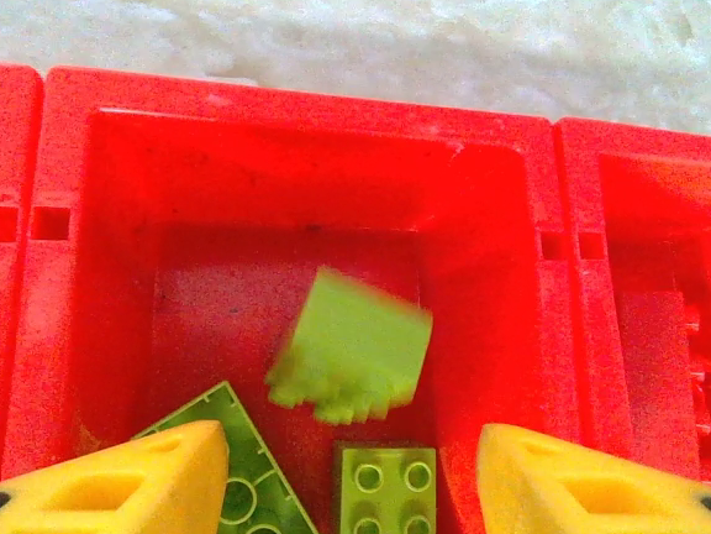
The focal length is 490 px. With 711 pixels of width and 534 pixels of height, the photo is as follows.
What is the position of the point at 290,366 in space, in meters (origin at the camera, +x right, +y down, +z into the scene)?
(-0.017, 0.026, 0.128)

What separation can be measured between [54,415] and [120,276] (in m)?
0.046

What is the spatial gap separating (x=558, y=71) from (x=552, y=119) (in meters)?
0.026

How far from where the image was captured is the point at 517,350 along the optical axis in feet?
0.406

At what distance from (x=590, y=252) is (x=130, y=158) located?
11.4 cm

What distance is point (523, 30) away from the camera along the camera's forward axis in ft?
0.754

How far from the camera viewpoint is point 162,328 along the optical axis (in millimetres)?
166

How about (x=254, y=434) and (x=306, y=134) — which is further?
(x=254, y=434)

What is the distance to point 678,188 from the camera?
0.150m

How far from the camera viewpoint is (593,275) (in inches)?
4.70

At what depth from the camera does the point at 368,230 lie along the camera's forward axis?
186 mm

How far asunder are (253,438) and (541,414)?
0.085 meters

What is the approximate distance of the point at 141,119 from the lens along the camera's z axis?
0.103 meters

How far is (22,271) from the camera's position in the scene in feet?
0.300

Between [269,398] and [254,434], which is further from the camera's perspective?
[269,398]

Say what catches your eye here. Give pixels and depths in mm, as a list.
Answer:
- green plate (240, 495): 144 mm
- blurred lime green lego (351, 346): 118 mm
- green brick (388, 502): 152 mm

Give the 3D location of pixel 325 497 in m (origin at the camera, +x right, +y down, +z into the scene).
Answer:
(-0.010, 0.080, 0.167)

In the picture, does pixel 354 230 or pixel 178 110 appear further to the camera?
pixel 354 230
